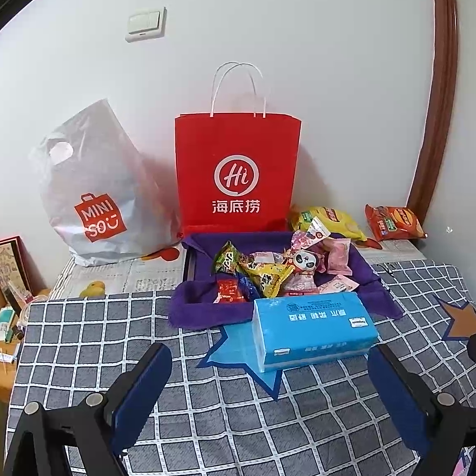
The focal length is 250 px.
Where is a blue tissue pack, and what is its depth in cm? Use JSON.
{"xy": [314, 328], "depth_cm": 30.8}
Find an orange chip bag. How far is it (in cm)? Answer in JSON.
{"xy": [388, 222], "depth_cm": 63.8}
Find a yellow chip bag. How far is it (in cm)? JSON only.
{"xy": [339, 222], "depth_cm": 60.0}
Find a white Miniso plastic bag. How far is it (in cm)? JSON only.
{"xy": [103, 201], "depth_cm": 36.9}
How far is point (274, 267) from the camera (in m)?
0.403
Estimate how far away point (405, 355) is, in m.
0.347
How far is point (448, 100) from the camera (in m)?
0.472
